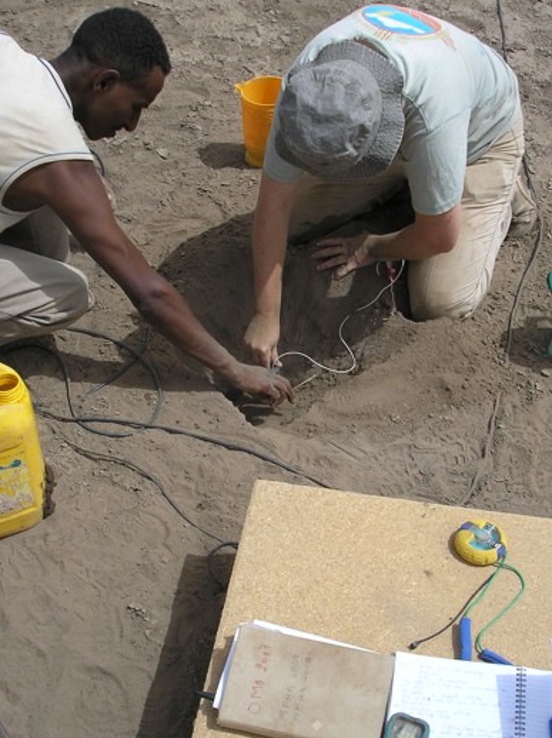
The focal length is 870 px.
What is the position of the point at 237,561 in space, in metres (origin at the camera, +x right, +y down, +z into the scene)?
(-0.10, 0.49, 2.22)

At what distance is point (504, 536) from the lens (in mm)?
2289

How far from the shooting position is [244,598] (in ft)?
7.00

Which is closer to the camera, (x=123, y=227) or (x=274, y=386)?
(x=274, y=386)

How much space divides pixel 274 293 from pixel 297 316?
61 cm

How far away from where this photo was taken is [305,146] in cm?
266

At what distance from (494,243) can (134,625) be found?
7.46 ft

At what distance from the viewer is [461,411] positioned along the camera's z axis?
3.35 meters

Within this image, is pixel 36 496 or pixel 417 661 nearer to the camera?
pixel 417 661

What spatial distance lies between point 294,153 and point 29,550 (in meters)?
1.47

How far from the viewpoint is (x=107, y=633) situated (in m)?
2.49

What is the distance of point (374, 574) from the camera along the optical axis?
2209 millimetres

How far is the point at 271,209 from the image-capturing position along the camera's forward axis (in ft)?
10.4

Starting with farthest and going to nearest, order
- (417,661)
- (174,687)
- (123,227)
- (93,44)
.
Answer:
(123,227) > (93,44) > (174,687) > (417,661)

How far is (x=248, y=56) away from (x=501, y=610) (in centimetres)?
396

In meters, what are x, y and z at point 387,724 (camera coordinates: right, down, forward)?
(0.24, 0.77, 1.88)

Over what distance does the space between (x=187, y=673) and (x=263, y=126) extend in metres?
2.66

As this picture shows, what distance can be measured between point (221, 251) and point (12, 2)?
2746mm

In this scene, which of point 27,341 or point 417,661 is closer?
point 417,661

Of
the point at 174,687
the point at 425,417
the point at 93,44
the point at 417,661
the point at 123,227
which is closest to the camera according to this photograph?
the point at 417,661

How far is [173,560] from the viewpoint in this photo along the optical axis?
2686mm

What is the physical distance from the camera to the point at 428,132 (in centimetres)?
288

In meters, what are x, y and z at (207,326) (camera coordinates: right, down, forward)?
(-0.29, -0.18, 3.76)
